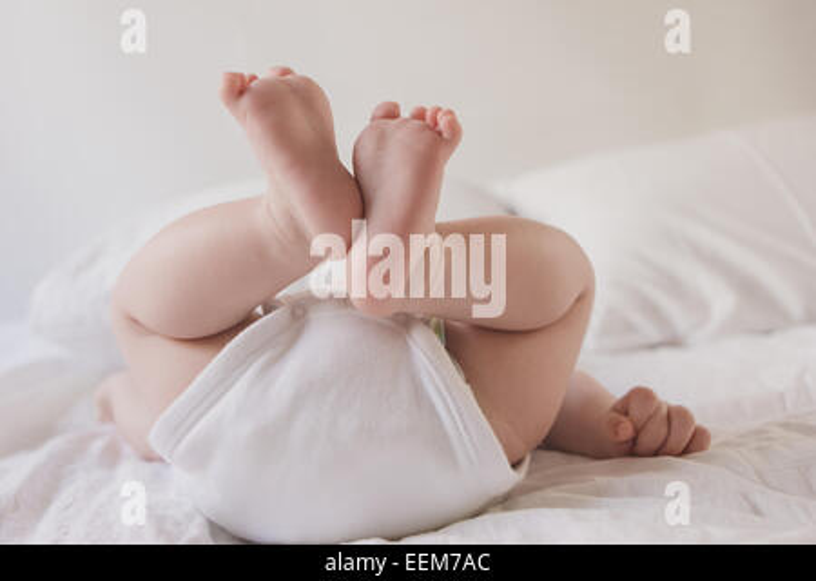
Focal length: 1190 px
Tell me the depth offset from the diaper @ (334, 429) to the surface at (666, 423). About 10 cm further away.
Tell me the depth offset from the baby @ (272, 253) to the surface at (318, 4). About 27 cm further away.
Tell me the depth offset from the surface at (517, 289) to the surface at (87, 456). About 11 cm further away.
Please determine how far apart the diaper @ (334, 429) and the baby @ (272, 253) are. 9 cm or so.
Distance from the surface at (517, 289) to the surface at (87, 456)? I'd say 30 cm.
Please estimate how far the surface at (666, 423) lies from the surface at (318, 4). I get 39 cm.
